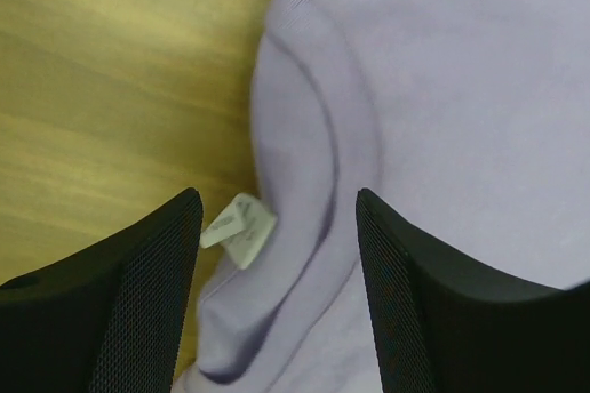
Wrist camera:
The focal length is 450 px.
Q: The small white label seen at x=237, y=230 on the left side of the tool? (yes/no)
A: Yes.
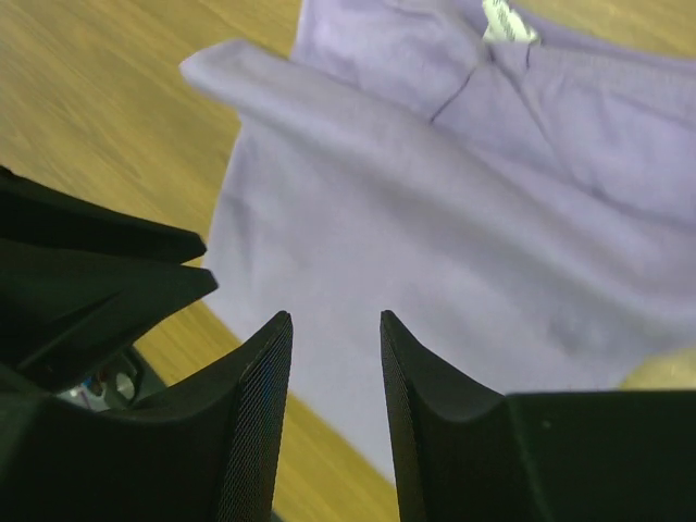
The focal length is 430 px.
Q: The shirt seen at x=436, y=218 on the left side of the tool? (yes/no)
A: No.
